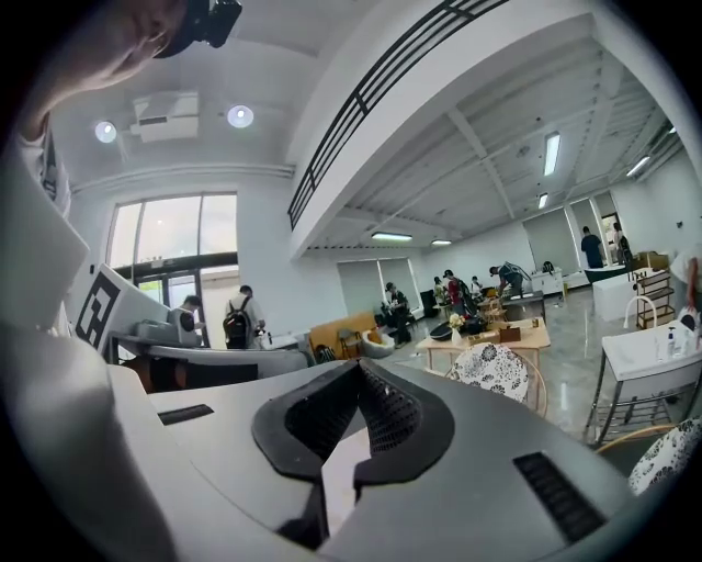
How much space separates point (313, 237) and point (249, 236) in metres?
1.733

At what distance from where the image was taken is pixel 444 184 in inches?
86.47

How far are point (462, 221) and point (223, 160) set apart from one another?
20.009ft

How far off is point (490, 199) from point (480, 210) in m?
0.565

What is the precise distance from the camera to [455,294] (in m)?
3.368

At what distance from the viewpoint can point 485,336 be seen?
126.2 centimetres

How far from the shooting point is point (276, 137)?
9.806ft

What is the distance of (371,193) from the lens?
2235 millimetres

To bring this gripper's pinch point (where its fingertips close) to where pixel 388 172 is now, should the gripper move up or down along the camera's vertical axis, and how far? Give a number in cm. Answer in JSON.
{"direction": "up", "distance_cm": 138.5}

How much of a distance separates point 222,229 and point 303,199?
2.055 m

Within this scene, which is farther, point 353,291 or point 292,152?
point 353,291

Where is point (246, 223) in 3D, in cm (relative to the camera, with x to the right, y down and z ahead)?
(-249.6, -127.3, 321.5)

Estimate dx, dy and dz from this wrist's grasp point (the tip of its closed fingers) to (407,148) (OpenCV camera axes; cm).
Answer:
(53.9, -144.1, 133.6)

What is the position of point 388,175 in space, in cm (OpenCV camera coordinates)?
(40.1, -132.8, 187.4)

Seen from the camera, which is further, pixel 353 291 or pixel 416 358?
pixel 353 291

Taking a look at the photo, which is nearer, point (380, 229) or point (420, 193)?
point (420, 193)

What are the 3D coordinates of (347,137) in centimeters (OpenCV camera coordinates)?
(-12.3, -175.1, 166.9)

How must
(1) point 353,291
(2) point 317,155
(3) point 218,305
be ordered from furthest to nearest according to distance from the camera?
(1) point 353,291, (3) point 218,305, (2) point 317,155

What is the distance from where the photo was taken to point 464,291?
10.707 feet

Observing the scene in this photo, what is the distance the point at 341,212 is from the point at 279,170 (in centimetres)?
259.7

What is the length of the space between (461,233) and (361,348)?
469.0 centimetres

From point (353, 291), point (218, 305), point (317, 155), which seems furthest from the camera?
point (353, 291)

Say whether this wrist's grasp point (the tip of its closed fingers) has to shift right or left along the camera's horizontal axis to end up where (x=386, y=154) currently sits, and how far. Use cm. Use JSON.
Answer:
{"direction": "right", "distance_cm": 26.4}

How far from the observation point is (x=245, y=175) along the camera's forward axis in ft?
10.412

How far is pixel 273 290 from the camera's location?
11.064 feet

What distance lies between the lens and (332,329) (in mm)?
3810

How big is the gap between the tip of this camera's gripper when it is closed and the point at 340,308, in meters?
4.168
